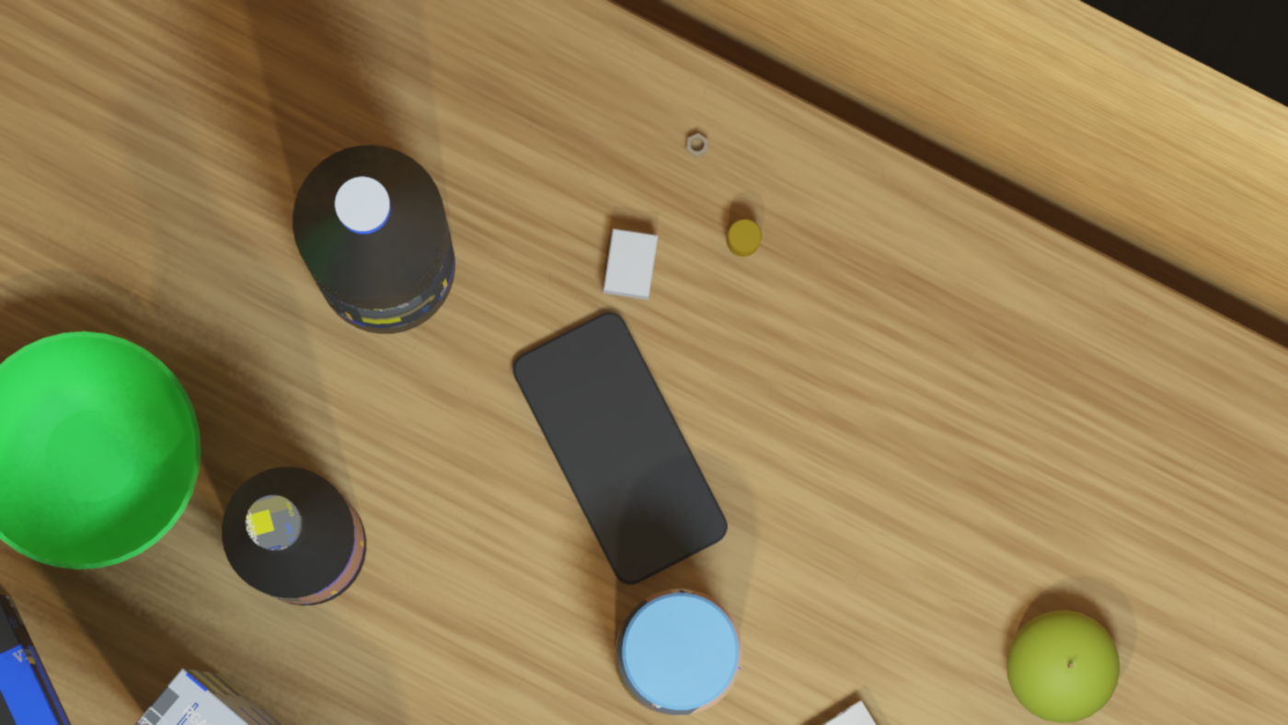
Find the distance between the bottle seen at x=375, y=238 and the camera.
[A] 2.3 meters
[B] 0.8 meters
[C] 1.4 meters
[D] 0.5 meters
A
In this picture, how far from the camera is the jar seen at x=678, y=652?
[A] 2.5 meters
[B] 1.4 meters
A
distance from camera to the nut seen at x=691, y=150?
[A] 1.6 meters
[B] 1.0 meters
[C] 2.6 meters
C
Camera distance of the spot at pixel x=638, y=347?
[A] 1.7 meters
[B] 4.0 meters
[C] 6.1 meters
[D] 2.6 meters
D
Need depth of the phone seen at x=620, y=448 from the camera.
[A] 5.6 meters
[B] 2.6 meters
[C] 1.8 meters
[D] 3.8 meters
B
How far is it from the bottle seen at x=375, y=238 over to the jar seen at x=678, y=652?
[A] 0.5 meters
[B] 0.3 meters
B
